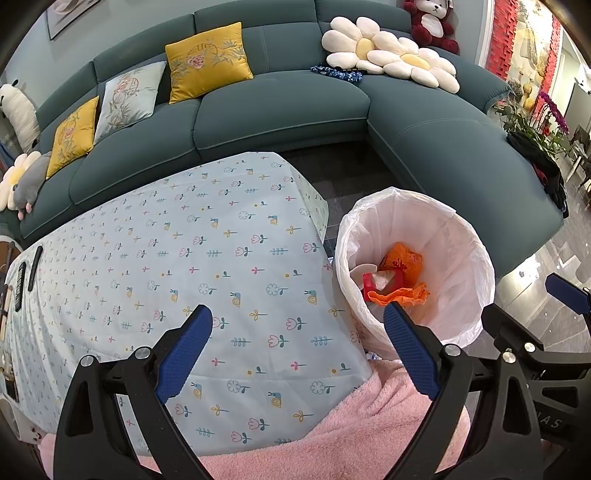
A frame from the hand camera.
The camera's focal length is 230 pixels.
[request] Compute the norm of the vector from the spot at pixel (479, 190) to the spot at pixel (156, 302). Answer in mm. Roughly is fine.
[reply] 704 mm.
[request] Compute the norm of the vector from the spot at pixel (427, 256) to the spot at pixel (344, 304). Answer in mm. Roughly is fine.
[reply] 232 mm.
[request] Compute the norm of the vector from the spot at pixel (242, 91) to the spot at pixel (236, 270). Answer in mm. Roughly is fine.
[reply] 811 mm.
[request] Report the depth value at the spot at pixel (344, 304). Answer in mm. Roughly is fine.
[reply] 266 mm.
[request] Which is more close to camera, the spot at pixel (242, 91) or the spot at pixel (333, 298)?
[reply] The spot at pixel (333, 298).
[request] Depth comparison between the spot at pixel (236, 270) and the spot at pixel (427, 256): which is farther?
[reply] The spot at pixel (427, 256).
